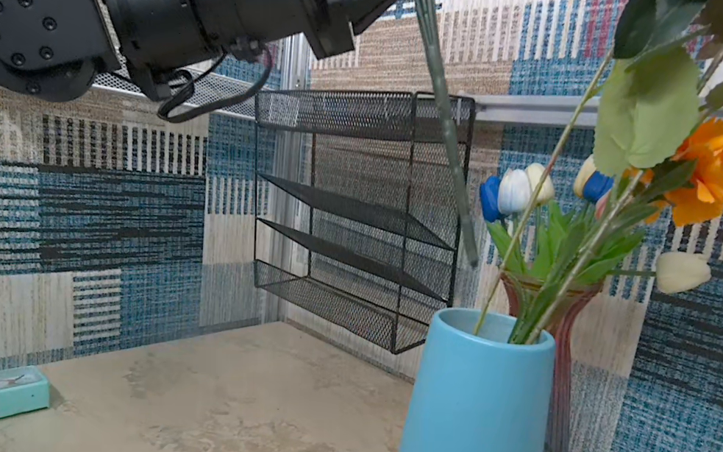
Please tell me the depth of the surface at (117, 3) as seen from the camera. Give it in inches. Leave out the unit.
11.6
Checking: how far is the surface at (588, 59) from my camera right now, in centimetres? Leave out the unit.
61.1
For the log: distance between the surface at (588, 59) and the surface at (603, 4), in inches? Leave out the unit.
2.1
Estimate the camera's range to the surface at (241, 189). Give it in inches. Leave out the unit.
36.4
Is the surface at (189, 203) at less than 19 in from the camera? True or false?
false
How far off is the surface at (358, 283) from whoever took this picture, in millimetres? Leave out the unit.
846
